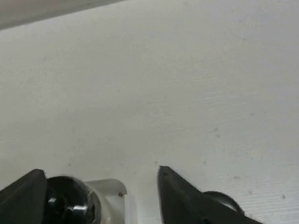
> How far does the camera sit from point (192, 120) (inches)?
14.6
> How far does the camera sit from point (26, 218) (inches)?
4.2
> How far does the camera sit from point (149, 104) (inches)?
15.3
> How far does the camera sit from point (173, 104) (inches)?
15.2
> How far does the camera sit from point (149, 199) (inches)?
12.9
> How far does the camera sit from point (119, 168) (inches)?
13.8
